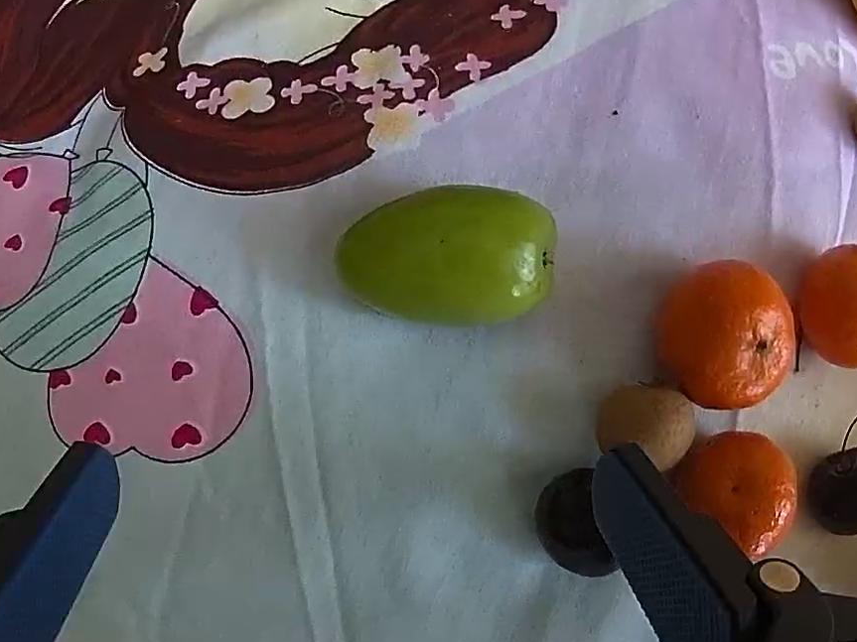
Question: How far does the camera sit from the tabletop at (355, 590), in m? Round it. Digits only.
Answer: 0.15

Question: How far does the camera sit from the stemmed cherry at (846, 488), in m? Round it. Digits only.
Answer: 0.13

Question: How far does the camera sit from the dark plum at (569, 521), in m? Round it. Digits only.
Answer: 0.14

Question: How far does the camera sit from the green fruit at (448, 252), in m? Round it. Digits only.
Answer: 0.14

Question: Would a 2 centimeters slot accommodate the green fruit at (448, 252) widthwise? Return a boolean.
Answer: false

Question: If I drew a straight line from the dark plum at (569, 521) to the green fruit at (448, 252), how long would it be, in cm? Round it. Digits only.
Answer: 7

